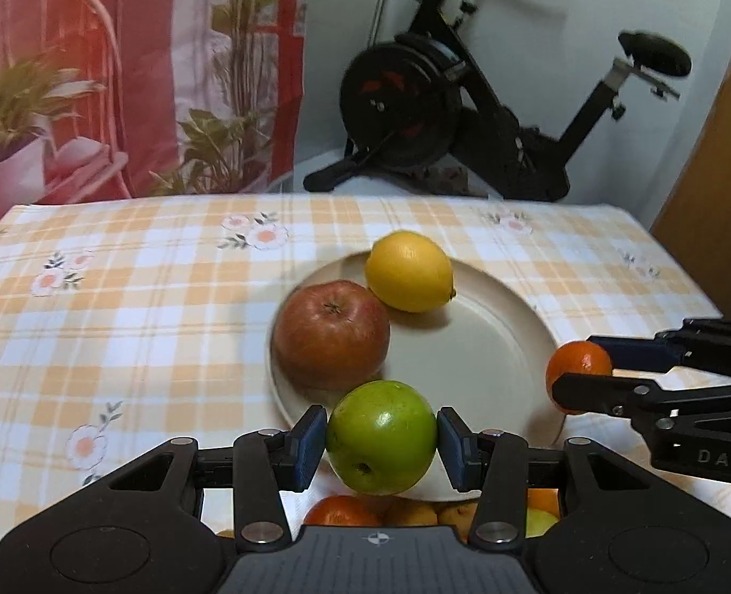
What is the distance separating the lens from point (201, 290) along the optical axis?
11.45 inches

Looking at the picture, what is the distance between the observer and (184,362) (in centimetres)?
24.3

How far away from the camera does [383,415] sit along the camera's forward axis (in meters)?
0.13

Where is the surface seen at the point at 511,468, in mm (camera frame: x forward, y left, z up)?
(81, -33, -39)

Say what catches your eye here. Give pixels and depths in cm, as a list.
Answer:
- lemon [408,270]: 26.5 cm
- red apple [331,334]: 20.6 cm
- cream plate [473,364]: 26.7 cm
- green apple [381,436]: 12.9 cm
- checked tablecloth [137,300]: 27.4 cm
- exercise bike [441,104]: 112.7 cm

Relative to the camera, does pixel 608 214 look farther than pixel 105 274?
Yes

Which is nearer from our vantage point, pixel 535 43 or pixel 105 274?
pixel 105 274

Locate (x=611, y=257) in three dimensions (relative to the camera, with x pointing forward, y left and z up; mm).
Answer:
(412, -294, 52)

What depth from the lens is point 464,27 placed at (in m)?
1.19

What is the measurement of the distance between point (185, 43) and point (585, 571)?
0.76 metres

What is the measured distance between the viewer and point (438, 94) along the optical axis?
1.10m

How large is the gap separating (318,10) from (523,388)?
1360mm

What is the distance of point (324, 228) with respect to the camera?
36.8cm

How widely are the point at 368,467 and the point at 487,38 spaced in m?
1.49

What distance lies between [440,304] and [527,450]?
18.9cm

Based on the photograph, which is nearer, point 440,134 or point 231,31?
point 231,31

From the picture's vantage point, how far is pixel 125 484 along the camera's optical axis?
2.81 inches

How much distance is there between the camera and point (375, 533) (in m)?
0.06
